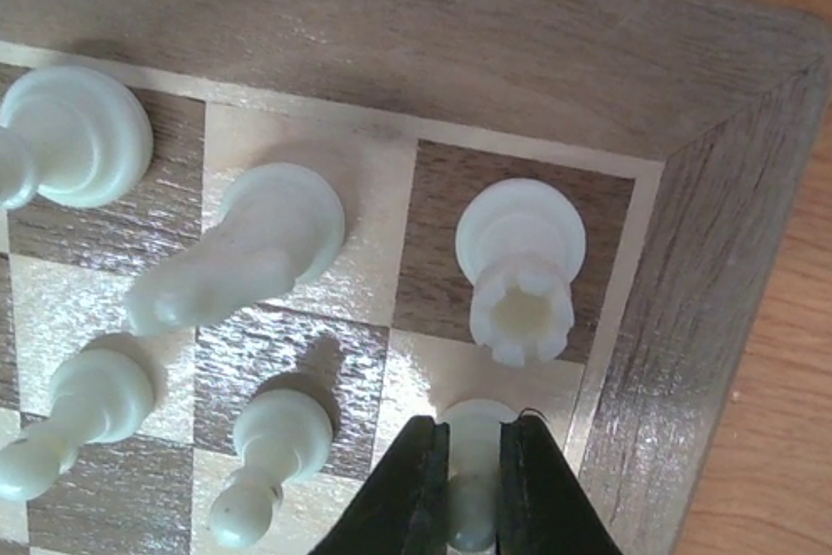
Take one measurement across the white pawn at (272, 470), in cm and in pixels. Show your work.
Physical size ~ 2.4 cm
Endpoints: (251, 544), (295, 391)
Size in pixels = sqrt((295 - 251)**2 + (544 - 391)**2) = 159 px
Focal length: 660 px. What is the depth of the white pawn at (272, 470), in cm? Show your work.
Distance = focal length * physical size / size in pixels = 660 * 2.4 / 159 = 10.0 cm
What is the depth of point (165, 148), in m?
0.095
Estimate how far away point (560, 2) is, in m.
0.085
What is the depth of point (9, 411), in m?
0.112
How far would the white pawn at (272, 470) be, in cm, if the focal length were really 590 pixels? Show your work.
Distance = focal length * physical size / size in pixels = 590 * 2.4 / 159 = 8.9 cm
